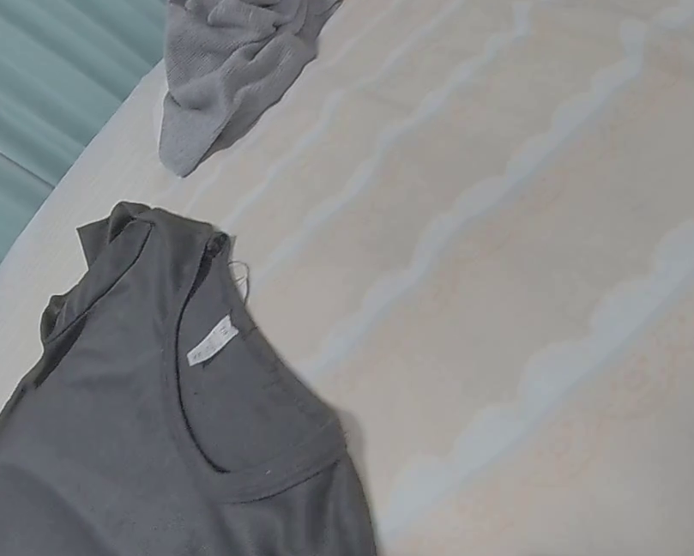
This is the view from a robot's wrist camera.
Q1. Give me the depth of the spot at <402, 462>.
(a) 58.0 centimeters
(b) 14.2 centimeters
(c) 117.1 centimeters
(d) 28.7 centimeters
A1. b

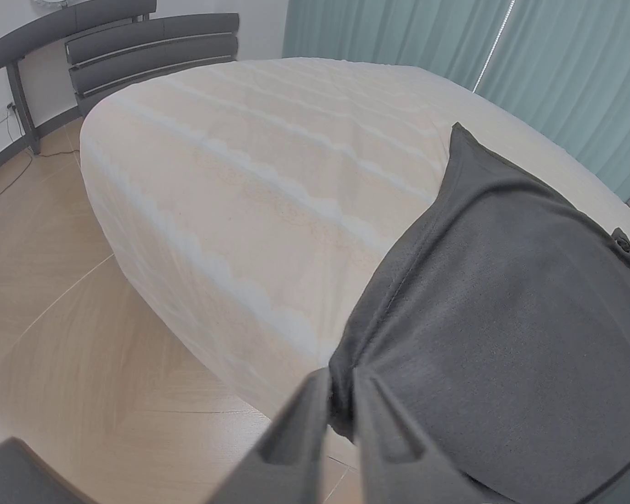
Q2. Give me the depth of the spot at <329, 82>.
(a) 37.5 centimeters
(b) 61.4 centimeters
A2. a

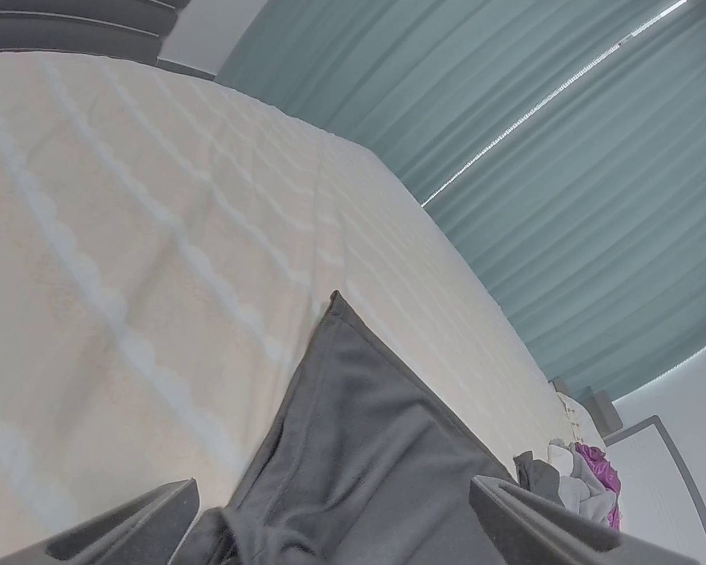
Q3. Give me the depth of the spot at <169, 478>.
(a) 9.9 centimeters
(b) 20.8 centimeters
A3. a

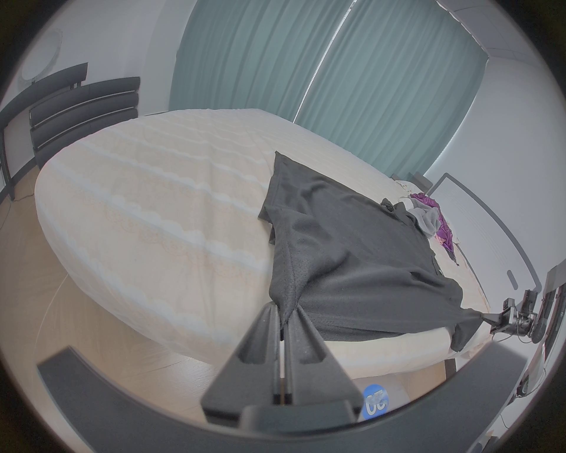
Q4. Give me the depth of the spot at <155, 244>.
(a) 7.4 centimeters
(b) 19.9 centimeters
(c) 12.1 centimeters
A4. c

